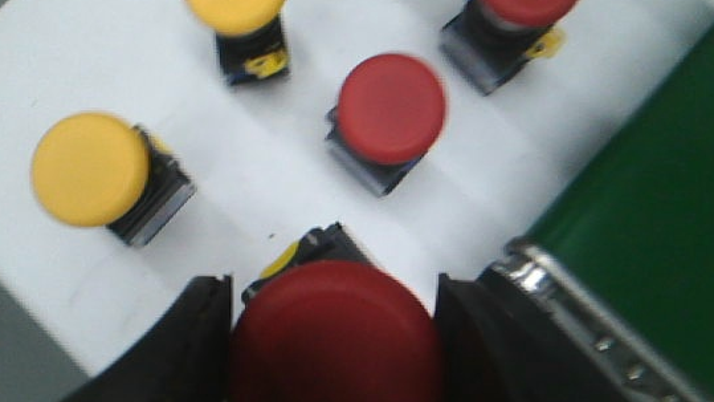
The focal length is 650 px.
How far from the camera would you say the yellow button seen at <92, 159> is?
A: 1016 mm
B: 214 mm
C: 2215 mm
D: 466 mm
=> B: 214 mm
How wide is the yellow button seen at <92, 159> where the fingers would close on it?
A: 24 mm
B: 58 mm
C: 37 mm
D: 15 mm
=> C: 37 mm
How much distance separates the camera from the red button seen at <392, 104>?
A: 452 mm
B: 219 mm
=> B: 219 mm
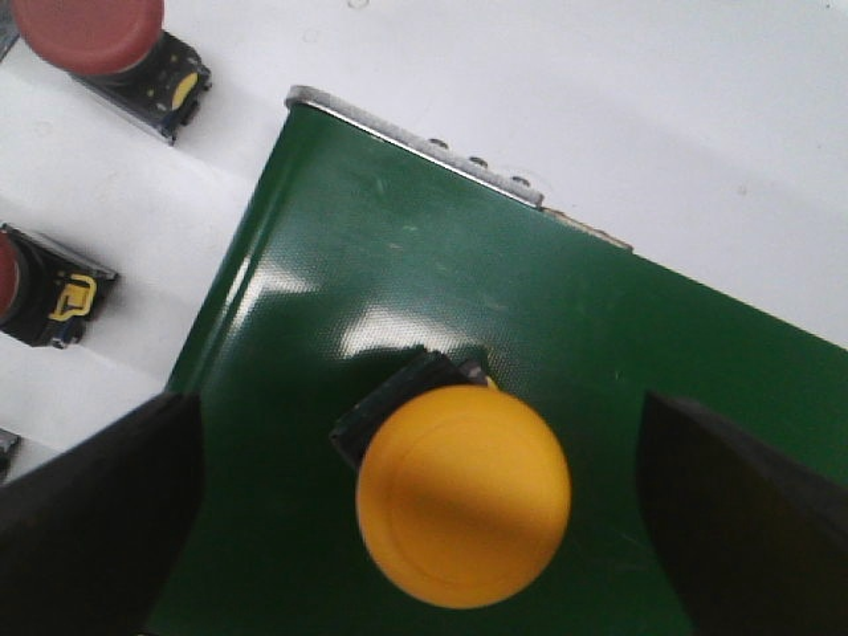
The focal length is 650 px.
How far from the camera would you say the yellow button seen at <464, 489> is?
A: 111 mm
B: 453 mm
C: 224 mm
D: 916 mm
=> A: 111 mm
How much distance separates the camera from the red button seen at <84, 36>?
A: 171 mm
B: 314 mm
C: 1060 mm
D: 577 mm
=> A: 171 mm
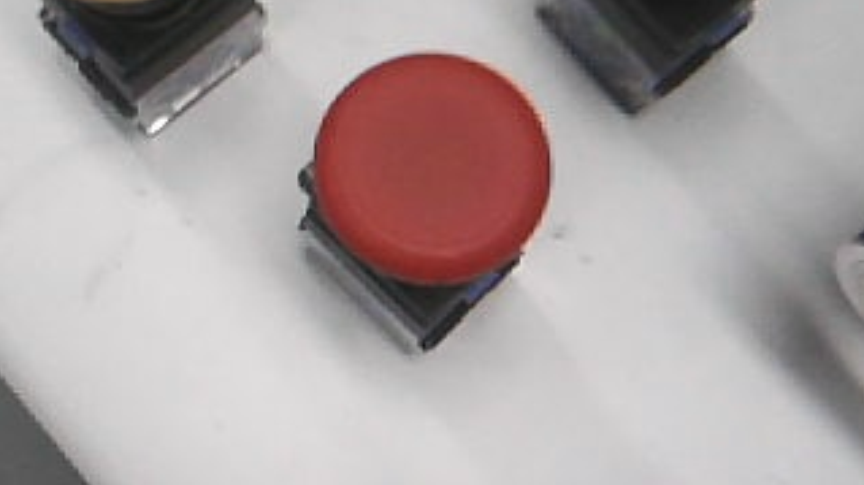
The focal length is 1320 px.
How far from the camera would you say the red button seen at <434, 158> is?
A: 209 mm
B: 115 mm
=> A: 209 mm
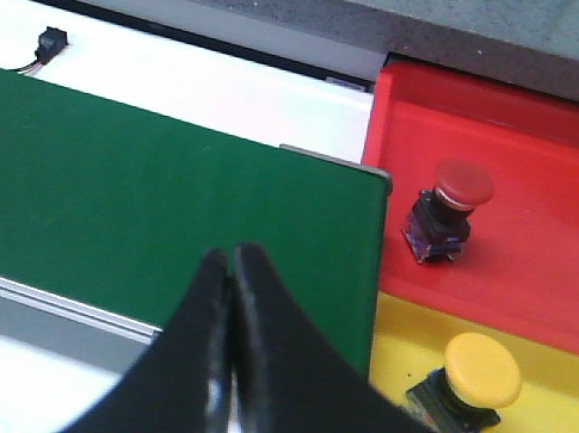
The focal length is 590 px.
How far from the camera would you say the yellow tray seen at <567, 394> is?
A: 369 mm
B: 546 mm
C: 808 mm
D: 1196 mm
=> A: 369 mm
